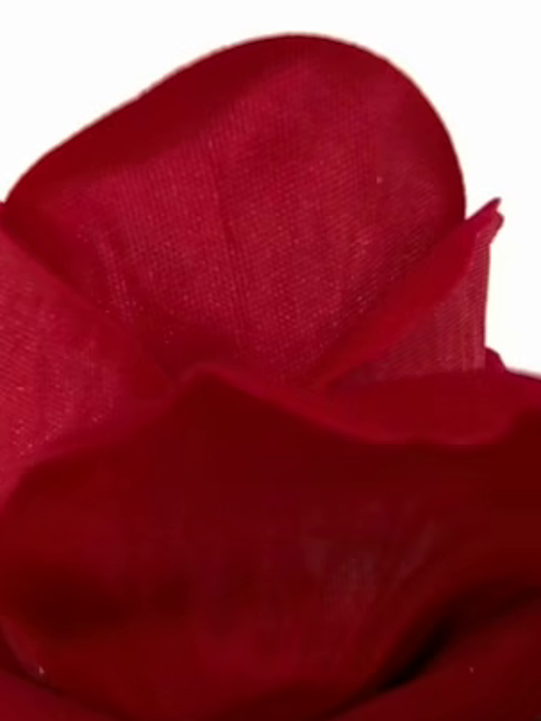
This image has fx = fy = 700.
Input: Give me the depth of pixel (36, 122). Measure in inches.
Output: 6
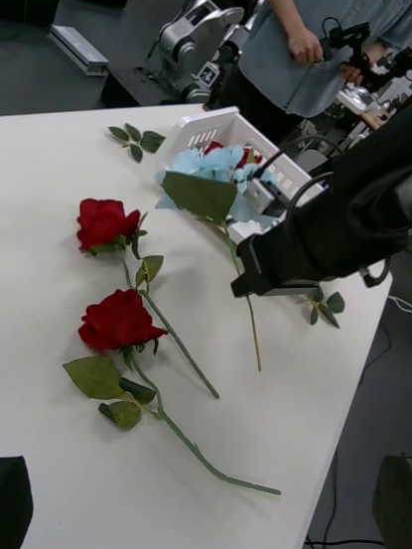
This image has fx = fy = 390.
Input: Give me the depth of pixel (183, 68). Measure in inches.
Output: 84
